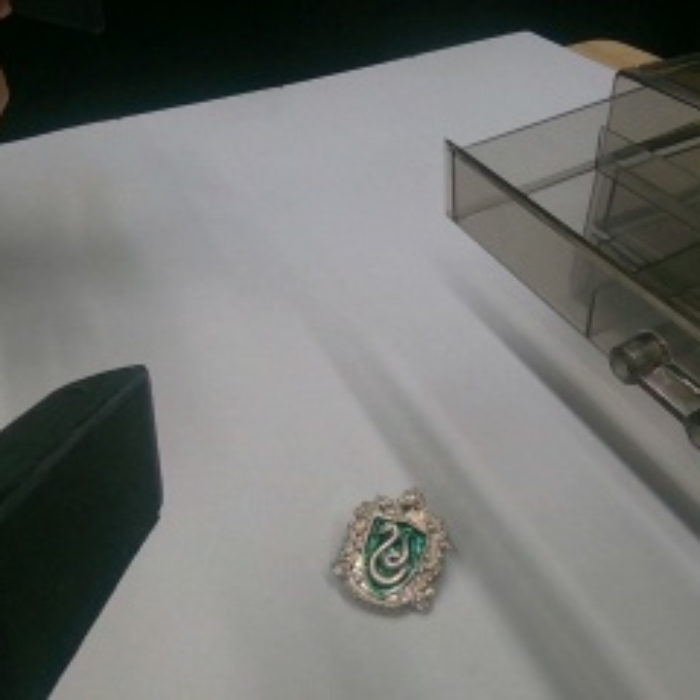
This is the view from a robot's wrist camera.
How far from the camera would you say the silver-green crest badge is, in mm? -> Looks like 198 millimetres.
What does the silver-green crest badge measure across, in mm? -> Probably around 31 millimetres.
